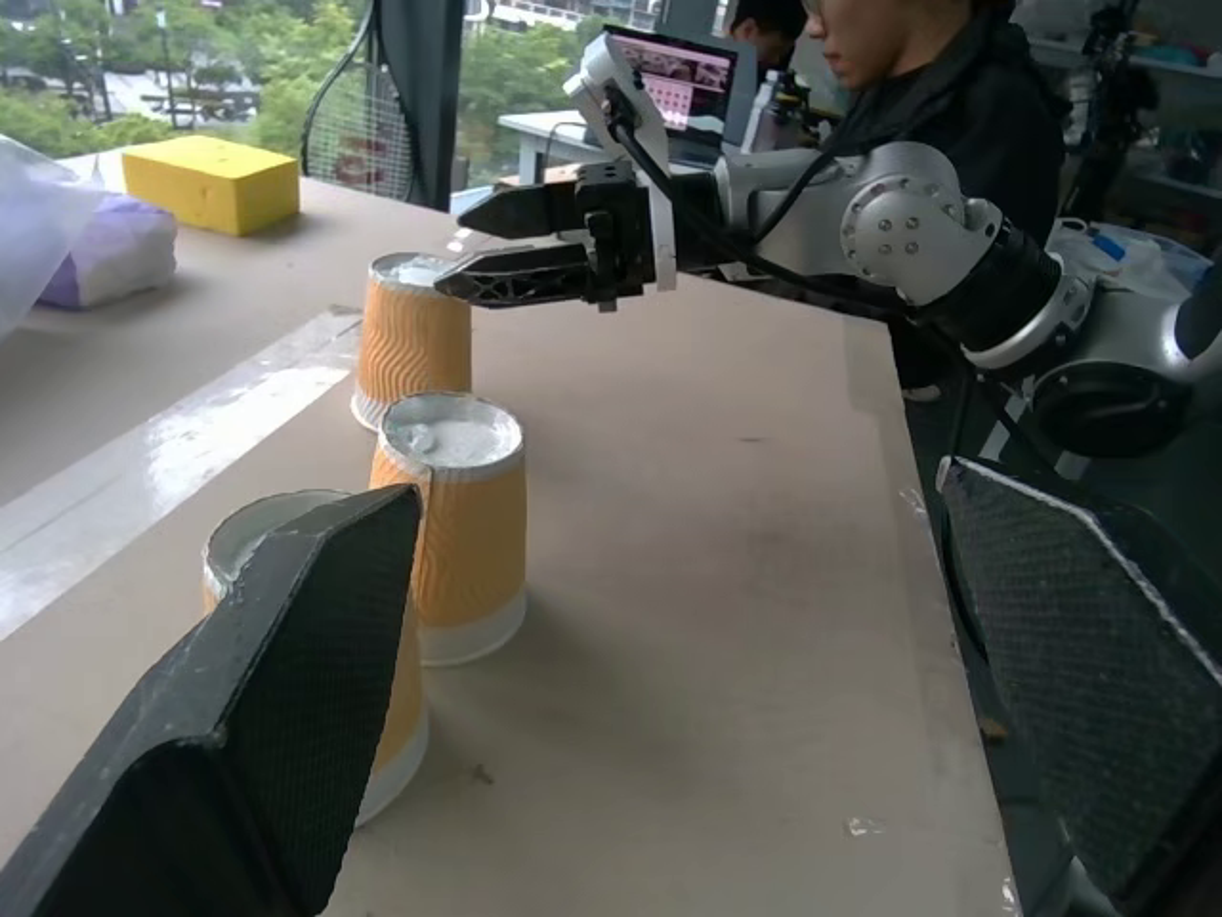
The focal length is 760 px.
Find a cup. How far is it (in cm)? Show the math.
Pixel: (451, 444)
Endpoints: (448, 394), (448, 663)
Span in the image = 663 − 394 = 269 px
True span ≈ 10.0 cm
Distance from the camera = focal length × true span ÷ span in the image = 760 × 10.0 ÷ 269 = 28.3 cm
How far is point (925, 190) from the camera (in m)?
0.334
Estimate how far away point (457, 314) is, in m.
0.384
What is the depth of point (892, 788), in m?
0.269
